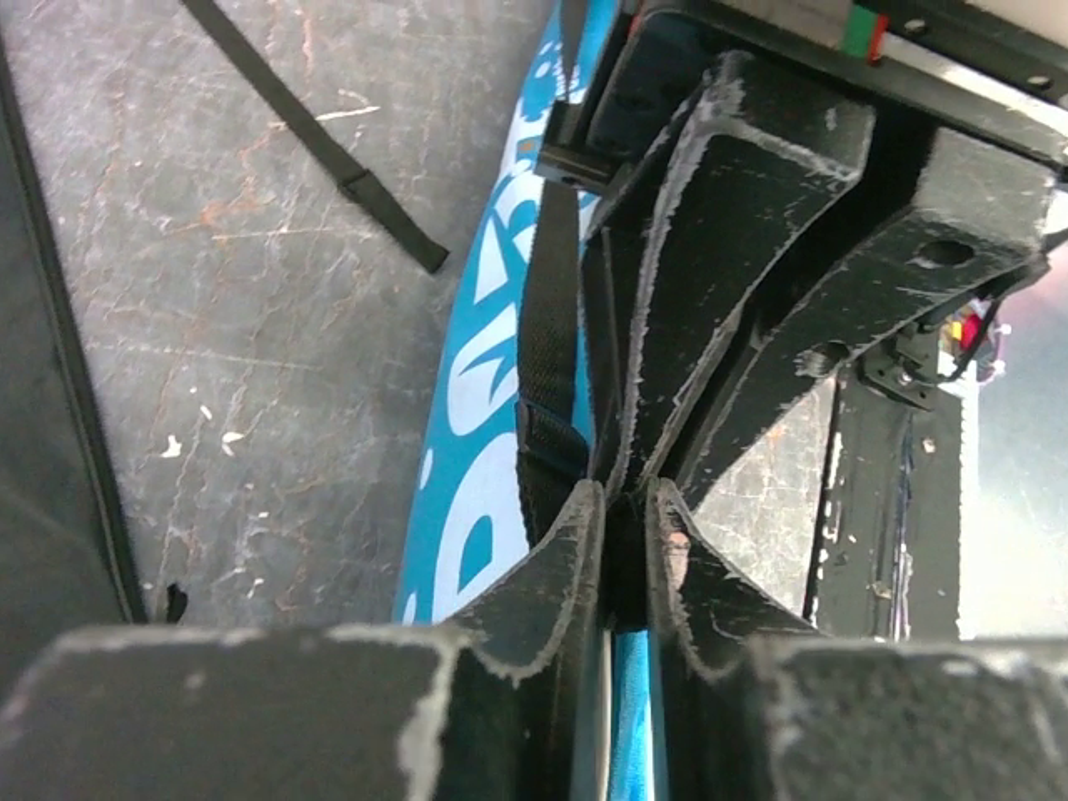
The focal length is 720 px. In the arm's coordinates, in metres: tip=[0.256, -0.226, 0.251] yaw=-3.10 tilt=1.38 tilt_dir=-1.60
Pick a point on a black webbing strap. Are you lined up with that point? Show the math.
Black webbing strap: pixel (553, 451)
Going straight down, the gripper lands at: (452, 659)
Offset right in the image ≈ -0.006 m (as if seen from straight overhead; perspective puts the point's pixel right of the landing spot)
Offset up in the image ≈ 0.024 m
Image right, in the arm's axes = (cos(yaw), sin(yaw)) = (cos(-3.10), sin(-3.10)) = (-0.999, -0.042)
Image up, in the arm's axes = (-sin(yaw), cos(yaw)) = (0.042, -0.999)
Move = offset right × image right + offset up × image up = -0.006 × (-0.999, -0.042) + 0.024 × (0.042, -0.999) = (0.007, -0.024) m
New position = tip + move = (0.256, -0.226) + (0.007, -0.024) = (0.263, -0.250) m
Distance to move = √(0.007² + (-0.024)²) = 0.025 m
Lined up (within 0.02 m)? 0.025 ≥ 0.02, so no
